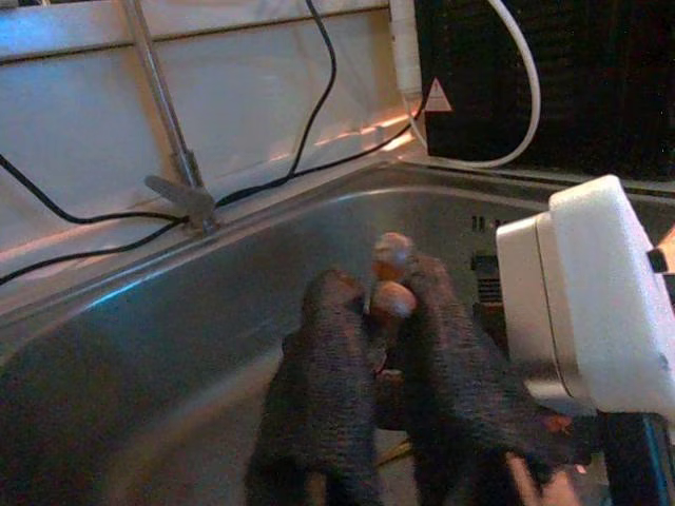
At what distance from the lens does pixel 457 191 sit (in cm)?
48.3

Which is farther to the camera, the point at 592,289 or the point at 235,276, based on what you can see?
the point at 235,276

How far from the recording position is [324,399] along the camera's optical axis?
0.201 ft

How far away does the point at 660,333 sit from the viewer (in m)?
0.076

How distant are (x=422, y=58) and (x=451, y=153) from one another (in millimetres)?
124

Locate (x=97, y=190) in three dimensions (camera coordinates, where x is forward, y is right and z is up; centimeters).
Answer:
(45.5, -26.0, 7.2)

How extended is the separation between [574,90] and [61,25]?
491 mm

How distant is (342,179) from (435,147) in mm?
132

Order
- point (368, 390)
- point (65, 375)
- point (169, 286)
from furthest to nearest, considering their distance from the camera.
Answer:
point (169, 286) → point (65, 375) → point (368, 390)

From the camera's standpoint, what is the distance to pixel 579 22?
0.393 m

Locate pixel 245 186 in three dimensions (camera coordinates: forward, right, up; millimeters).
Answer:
(560, -124, 93)

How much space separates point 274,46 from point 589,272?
0.548 meters

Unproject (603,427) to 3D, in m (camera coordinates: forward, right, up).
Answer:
(0.100, 0.062, -0.040)

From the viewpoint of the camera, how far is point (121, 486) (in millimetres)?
383

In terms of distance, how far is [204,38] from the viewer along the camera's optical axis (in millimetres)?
484

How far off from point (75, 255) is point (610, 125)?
21.86 inches

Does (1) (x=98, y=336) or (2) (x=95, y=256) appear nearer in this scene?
(1) (x=98, y=336)

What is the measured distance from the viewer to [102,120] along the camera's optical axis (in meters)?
0.438

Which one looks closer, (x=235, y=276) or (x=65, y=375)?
(x=65, y=375)

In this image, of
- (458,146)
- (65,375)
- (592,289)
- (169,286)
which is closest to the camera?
(592,289)

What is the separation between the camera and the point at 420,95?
56.4 centimetres

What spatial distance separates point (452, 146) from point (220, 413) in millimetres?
427

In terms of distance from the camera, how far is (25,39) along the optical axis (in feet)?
1.234
